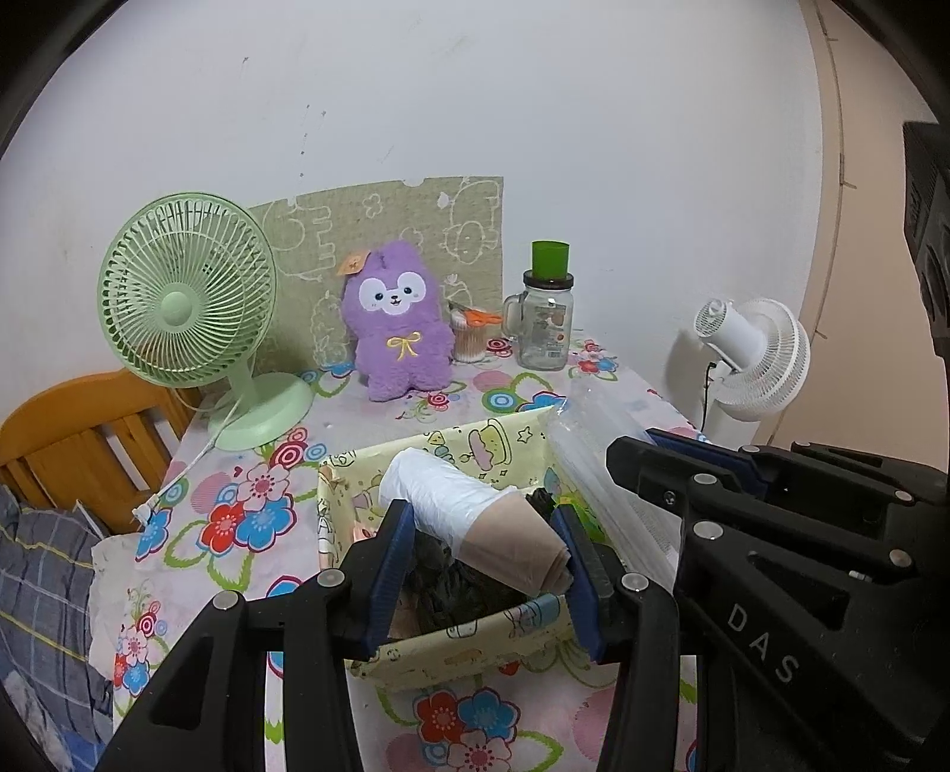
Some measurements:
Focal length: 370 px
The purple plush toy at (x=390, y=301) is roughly 12.3 centimetres across.
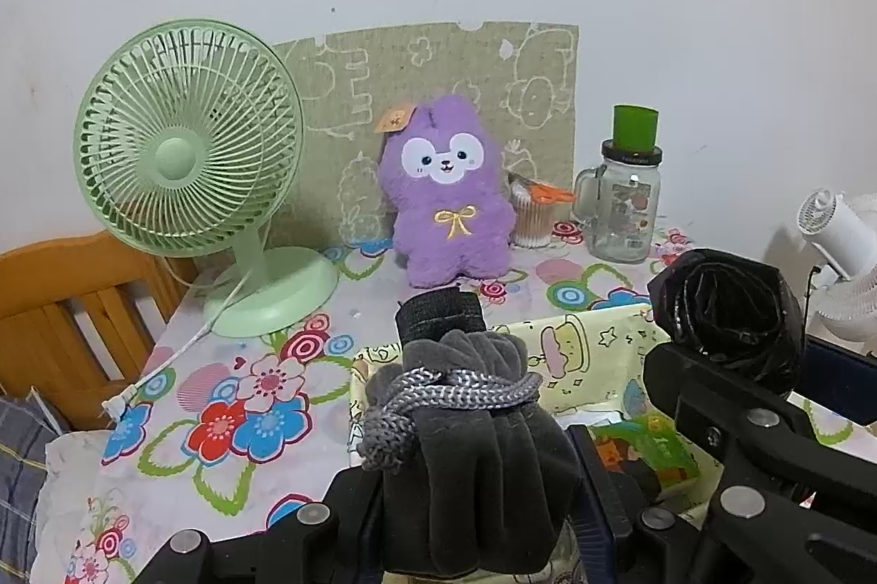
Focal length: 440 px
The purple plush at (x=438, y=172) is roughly 12.2 centimetres across.
